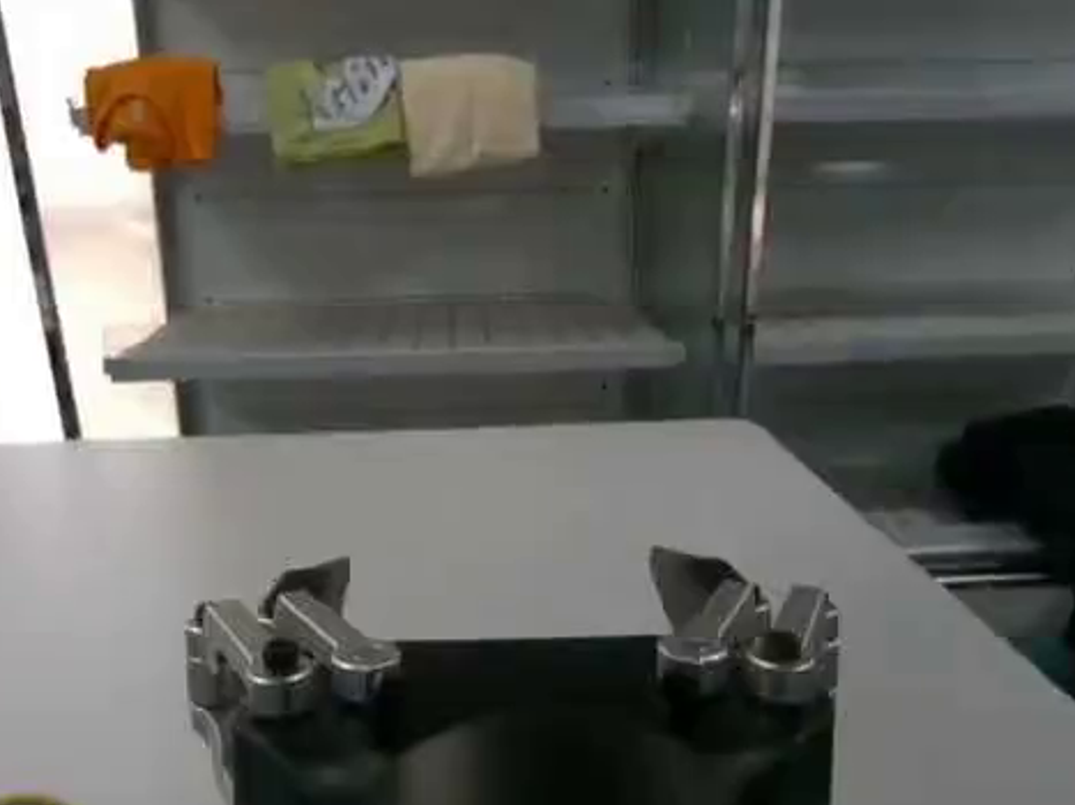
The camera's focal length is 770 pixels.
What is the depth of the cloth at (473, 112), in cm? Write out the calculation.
Actual size ≈ 18.7 cm
Opposite edges: (406, 120), (536, 105)
Size in pixels = √((536 − 406)² + (120 − 105)²) = 131 px
Depth = focal length × actual size ÷ size in pixels = 770 × 18.7 ÷ 131 = 109.9 cm
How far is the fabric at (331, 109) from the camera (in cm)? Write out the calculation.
Actual size ≈ 17.9 cm
Opposite edges: (270, 115), (396, 103)
Size in pixels = √((396 − 270)² + (115 − 103)²) = 127 px
Depth = focal length × actual size ÷ size in pixels = 770 × 17.9 ÷ 127 = 108.5 cm
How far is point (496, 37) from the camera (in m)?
1.419
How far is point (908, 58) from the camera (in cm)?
145.7
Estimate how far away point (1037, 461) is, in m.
1.289
